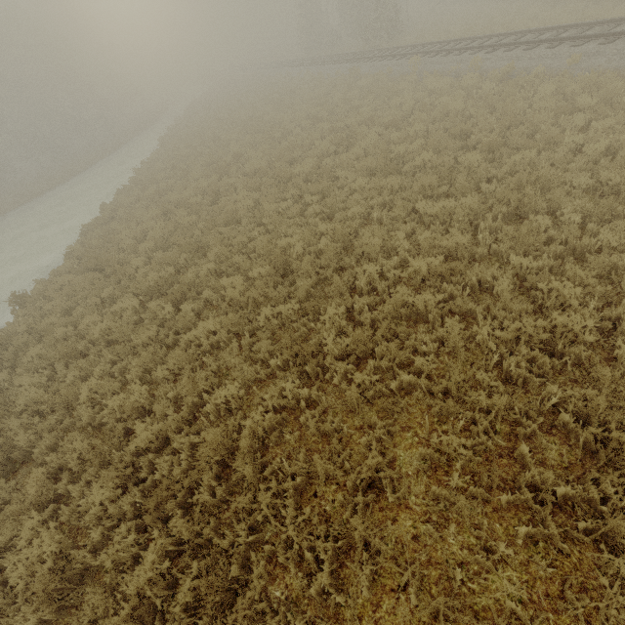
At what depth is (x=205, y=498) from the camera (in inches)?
184

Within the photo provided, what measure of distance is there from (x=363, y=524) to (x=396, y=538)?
2.09 ft

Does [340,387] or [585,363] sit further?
[340,387]

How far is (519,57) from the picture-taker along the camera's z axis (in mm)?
13227

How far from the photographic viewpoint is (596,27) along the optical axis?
12516 mm

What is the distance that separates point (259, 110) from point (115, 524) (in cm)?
2707

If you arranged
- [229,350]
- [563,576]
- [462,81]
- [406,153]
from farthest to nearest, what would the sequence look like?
1. [462,81]
2. [406,153]
3. [229,350]
4. [563,576]

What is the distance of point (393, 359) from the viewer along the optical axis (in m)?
5.60

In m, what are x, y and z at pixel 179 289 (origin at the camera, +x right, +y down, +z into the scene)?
(-3.83, -0.66, 8.98)

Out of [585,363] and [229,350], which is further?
[229,350]

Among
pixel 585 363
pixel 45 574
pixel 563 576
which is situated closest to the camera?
pixel 563 576

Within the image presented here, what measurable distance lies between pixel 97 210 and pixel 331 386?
23.0 metres

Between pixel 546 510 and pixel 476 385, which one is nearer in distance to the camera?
pixel 546 510

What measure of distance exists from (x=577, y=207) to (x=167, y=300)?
1003 cm

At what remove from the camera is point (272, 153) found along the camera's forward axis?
50.0 feet

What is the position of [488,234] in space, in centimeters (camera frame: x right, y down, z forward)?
(385, -169, 682)

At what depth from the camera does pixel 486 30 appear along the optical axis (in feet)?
61.7

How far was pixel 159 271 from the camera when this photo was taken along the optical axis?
1063cm

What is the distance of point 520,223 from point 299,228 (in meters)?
5.78

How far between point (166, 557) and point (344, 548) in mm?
2615

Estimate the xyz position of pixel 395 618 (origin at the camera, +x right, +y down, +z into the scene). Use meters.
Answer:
(0.92, 3.41, 3.48)
